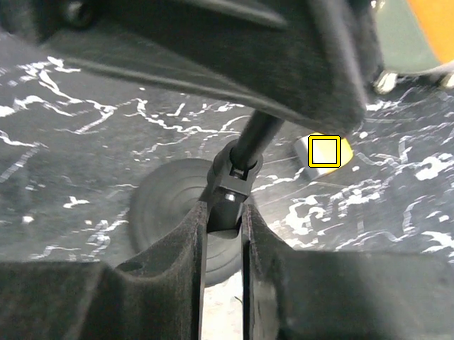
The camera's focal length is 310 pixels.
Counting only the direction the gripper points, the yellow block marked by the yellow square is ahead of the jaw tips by 13 cm.
